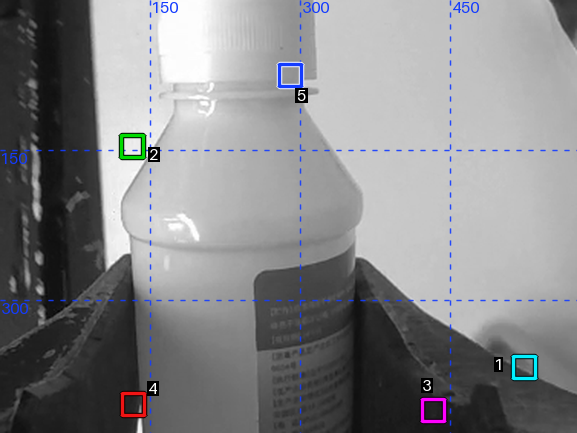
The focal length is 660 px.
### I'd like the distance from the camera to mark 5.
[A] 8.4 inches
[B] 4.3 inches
[B] 4.3 inches

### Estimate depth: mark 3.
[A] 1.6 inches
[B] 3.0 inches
[B] 3.0 inches

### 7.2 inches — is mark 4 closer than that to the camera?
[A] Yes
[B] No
[A] Yes

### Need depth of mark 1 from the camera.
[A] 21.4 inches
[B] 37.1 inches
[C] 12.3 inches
[C] 12.3 inches

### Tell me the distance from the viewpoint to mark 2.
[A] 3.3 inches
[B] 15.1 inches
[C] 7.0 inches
[B] 15.1 inches

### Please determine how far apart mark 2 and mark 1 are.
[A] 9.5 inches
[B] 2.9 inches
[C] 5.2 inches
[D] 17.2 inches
[A] 9.5 inches

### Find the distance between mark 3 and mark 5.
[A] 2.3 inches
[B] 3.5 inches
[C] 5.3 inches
[A] 2.3 inches

